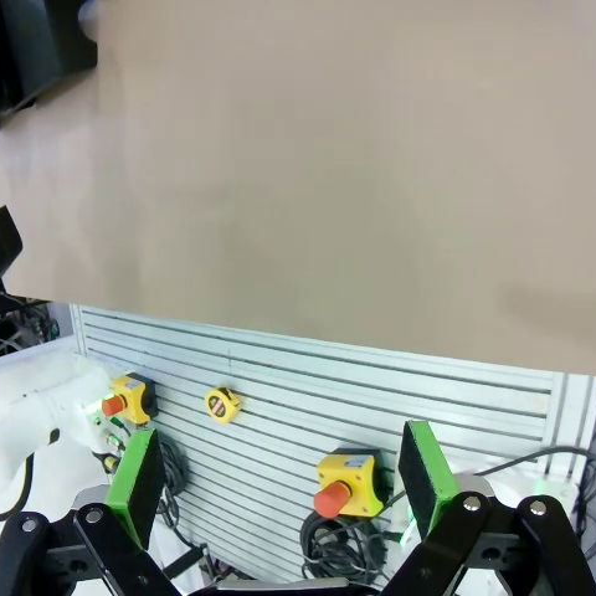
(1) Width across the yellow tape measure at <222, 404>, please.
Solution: 58 millimetres
